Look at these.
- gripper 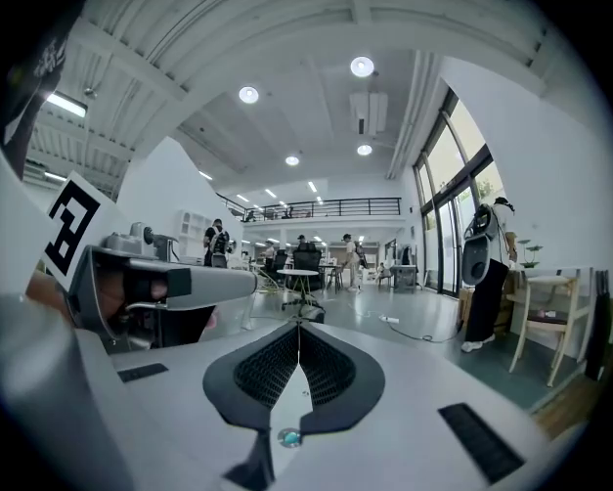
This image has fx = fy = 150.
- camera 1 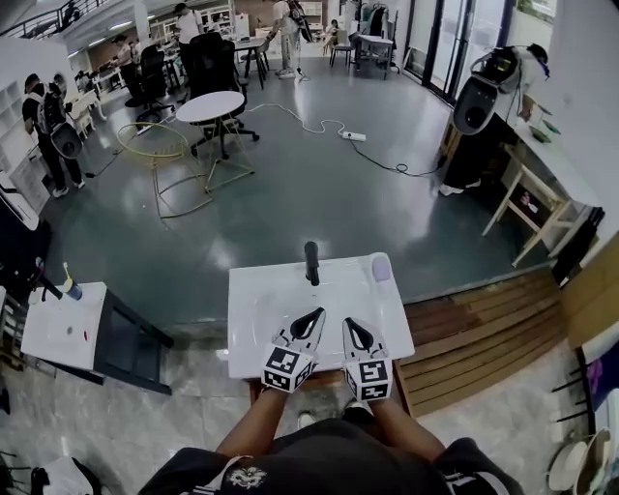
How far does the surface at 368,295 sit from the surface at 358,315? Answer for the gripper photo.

Approximately 1.52m

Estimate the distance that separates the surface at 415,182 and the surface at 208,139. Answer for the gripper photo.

Approximately 8.09m

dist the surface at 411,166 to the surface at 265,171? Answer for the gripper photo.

Approximately 6.27m

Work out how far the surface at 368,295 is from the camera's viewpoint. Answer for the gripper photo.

Approximately 3.38m

